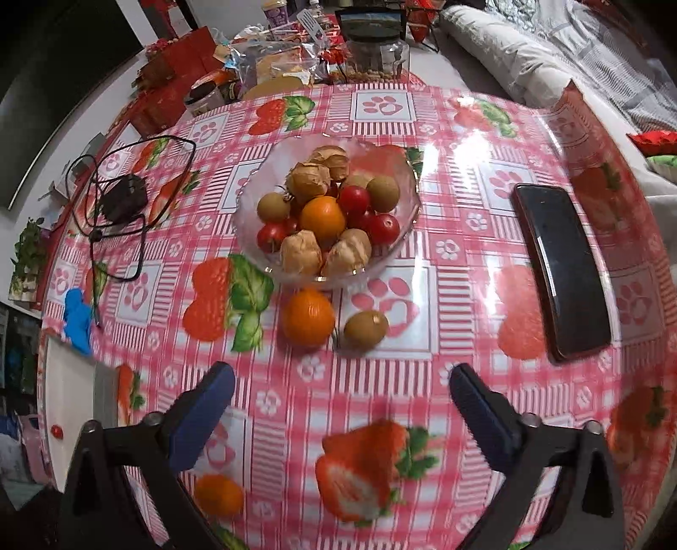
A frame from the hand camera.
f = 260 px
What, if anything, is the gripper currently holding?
The gripper is not holding anything.
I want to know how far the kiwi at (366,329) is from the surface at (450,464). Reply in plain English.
From the kiwi at (366,329) to the surface at (450,464) it is 116 millimeters.
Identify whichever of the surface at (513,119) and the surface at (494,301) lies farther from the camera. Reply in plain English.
Ranking the surface at (513,119) and the surface at (494,301) by depth, the farther comes out as the surface at (513,119).
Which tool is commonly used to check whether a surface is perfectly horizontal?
A spirit level
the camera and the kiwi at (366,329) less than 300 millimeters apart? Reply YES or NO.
YES
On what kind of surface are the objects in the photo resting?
A table with a patterned tablecloth
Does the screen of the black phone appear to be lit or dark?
Dark
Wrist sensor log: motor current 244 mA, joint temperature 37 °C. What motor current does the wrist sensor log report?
244 mA
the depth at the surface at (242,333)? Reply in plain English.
In this image, the depth of the surface at (242,333) is roughly 190 millimeters.
